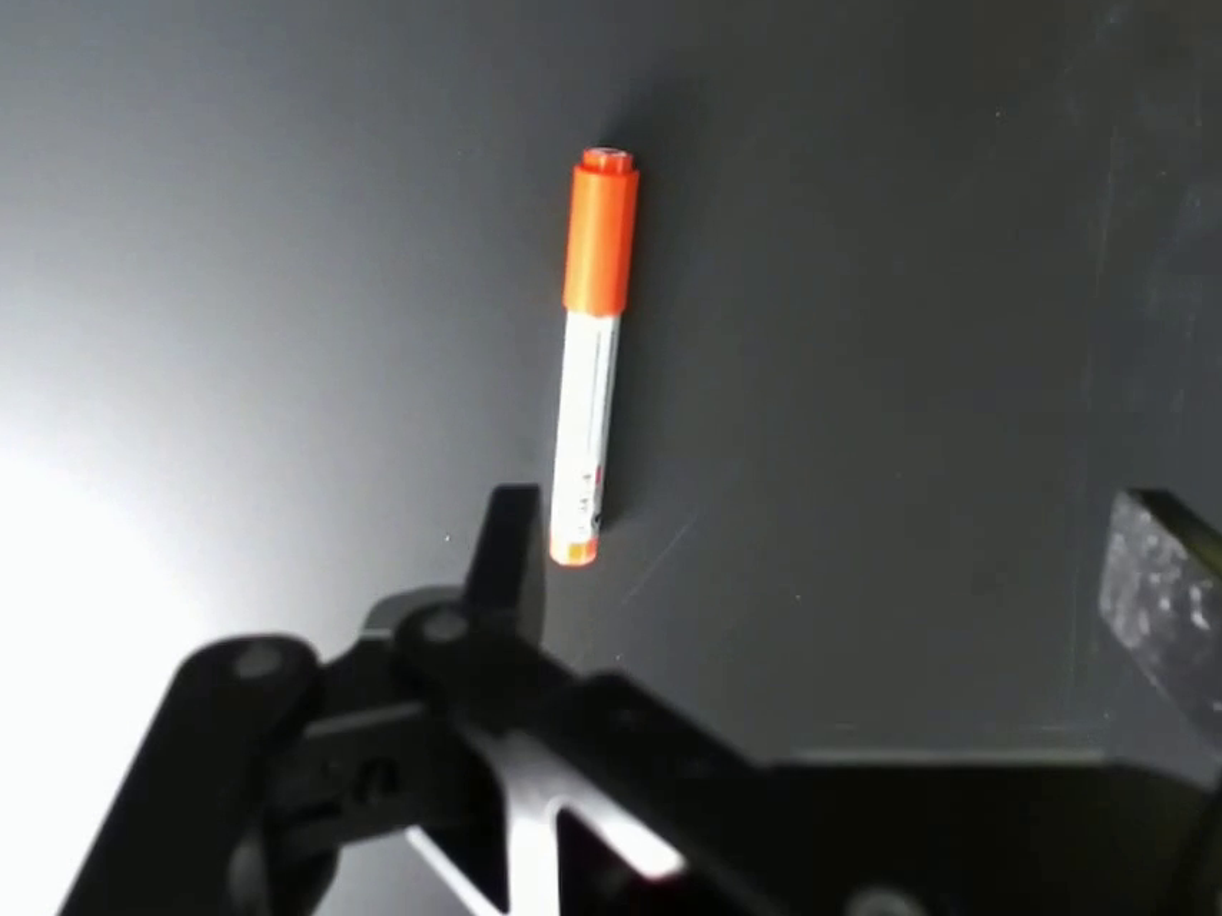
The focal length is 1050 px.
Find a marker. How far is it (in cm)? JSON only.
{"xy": [601, 231], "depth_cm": 31.4}
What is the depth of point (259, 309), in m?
0.33
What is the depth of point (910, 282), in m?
0.35
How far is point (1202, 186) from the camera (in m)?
0.34
